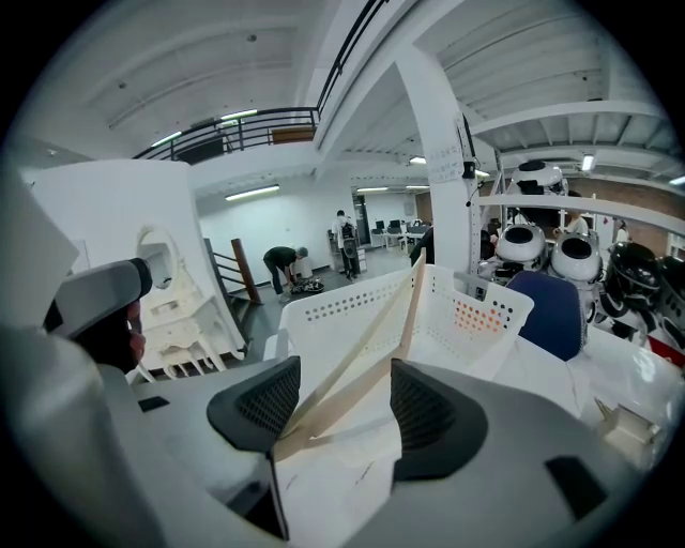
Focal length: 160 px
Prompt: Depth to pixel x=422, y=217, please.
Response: 497.7 centimeters

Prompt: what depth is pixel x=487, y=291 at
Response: 22.7 centimeters

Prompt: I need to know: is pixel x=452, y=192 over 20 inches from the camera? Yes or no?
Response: yes

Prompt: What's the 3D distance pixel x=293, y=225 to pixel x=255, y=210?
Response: 100.9 centimeters

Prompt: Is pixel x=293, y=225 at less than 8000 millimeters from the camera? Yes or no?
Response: yes

